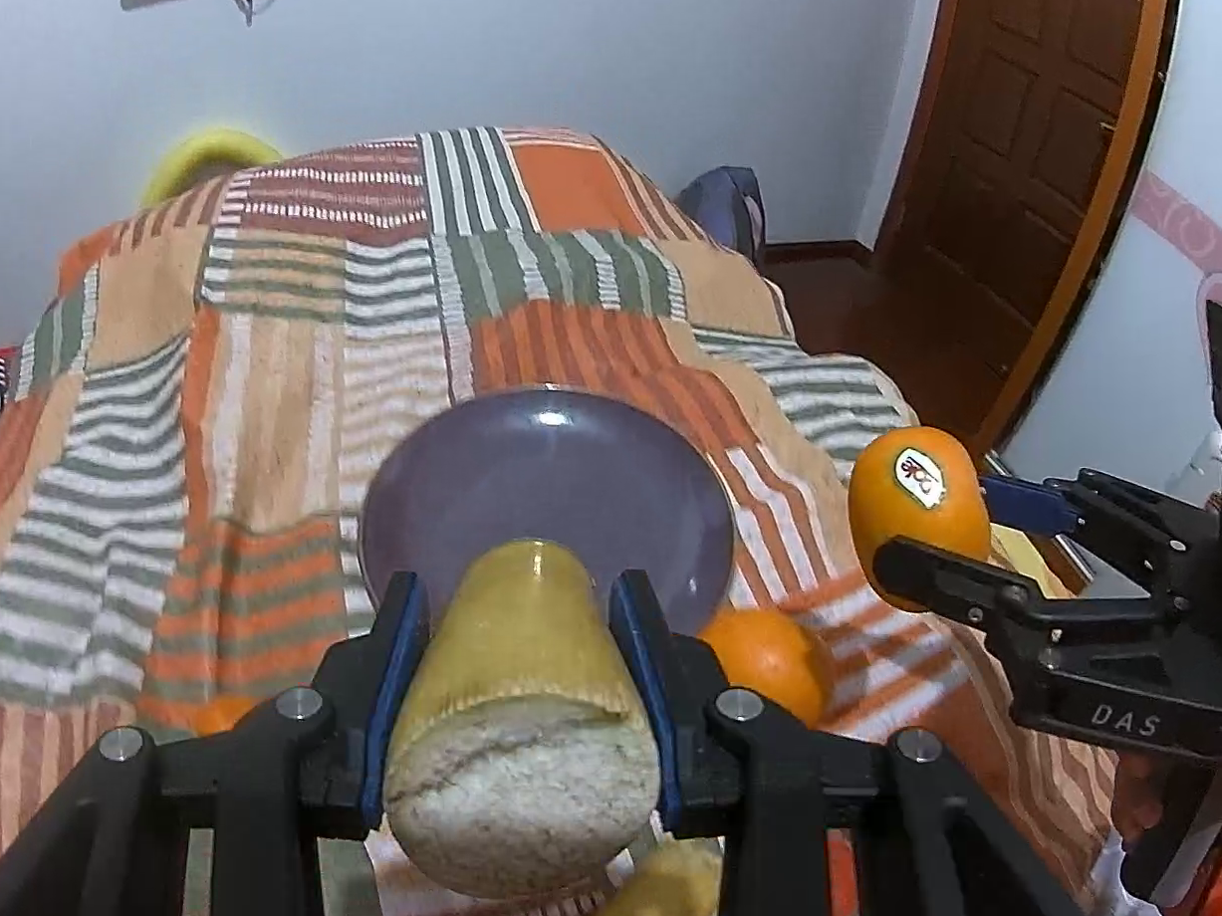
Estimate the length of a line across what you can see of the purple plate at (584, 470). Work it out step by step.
Physical span ≈ 19.3 cm
Edges: (367, 497), (731, 516)
Span in the image = √((731 − 367)² + (516 − 497)²) = 364 px
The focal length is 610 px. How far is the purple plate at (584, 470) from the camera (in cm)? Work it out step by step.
Depth = focal length × physical span ÷ span in the image = 610 × 19.3 ÷ 364 = 32.3 cm
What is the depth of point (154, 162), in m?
1.009
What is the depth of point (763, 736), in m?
0.069
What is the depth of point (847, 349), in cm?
159.9
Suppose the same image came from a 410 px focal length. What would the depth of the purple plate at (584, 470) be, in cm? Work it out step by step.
Depth = focal length × physical span ÷ span in the image = 410 × 19.3 ÷ 364 = 21.7 cm
